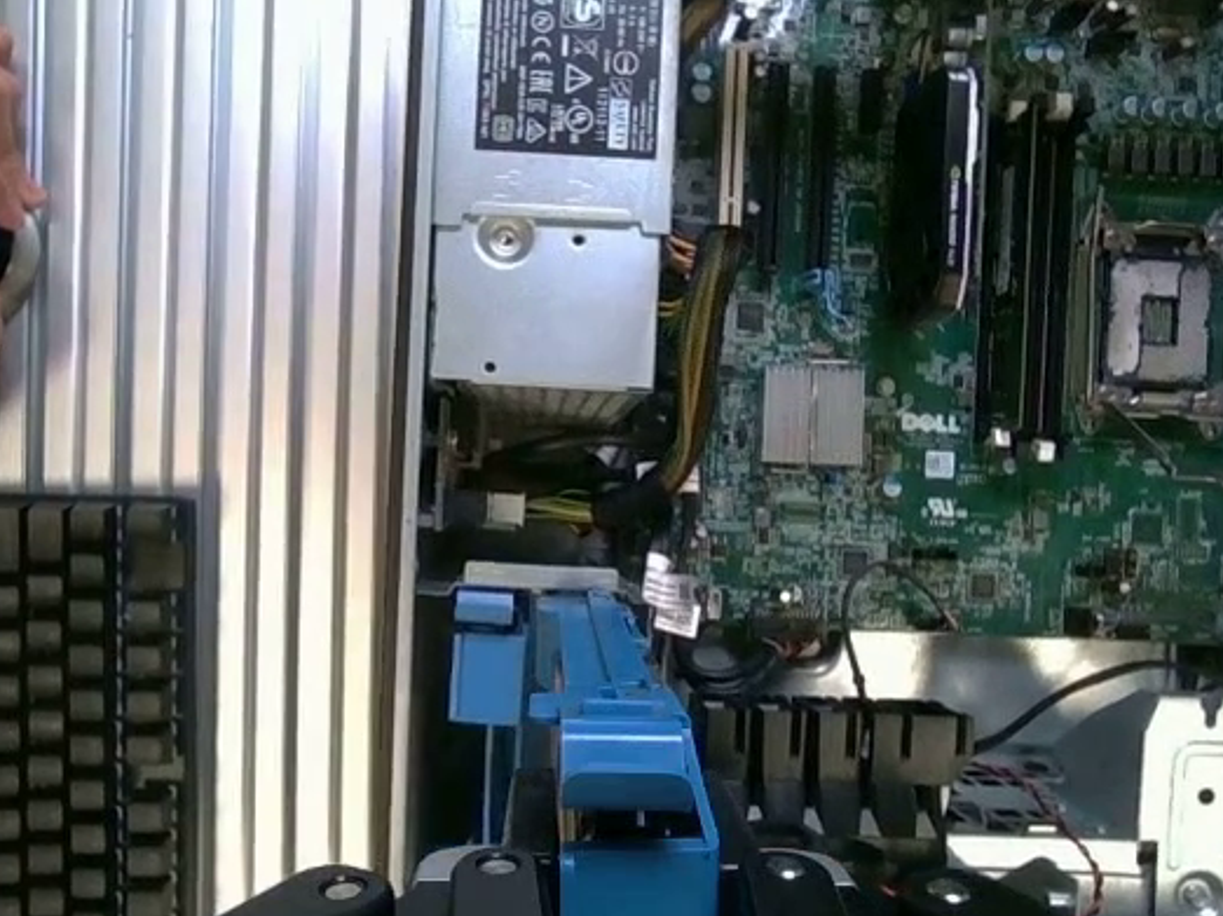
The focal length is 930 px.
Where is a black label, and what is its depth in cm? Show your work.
Location: (575, 12)
Endpoints: (482, 43), (660, 52)
Apparent span = sqrt((660 - 482)**2 + (52 - 43)**2) = 178 px
Actual span ~ 4.9 cm
Depth = focal length * actual span / apparent span = 930 * 4.9 / 178 = 25.6 cm
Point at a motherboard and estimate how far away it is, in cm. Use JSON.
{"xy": [1010, 331], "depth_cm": 39.1}
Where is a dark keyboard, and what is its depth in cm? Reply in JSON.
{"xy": [43, 633], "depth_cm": 38.9}
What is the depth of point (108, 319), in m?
0.423
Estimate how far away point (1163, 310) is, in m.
0.408
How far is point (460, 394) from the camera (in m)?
0.290
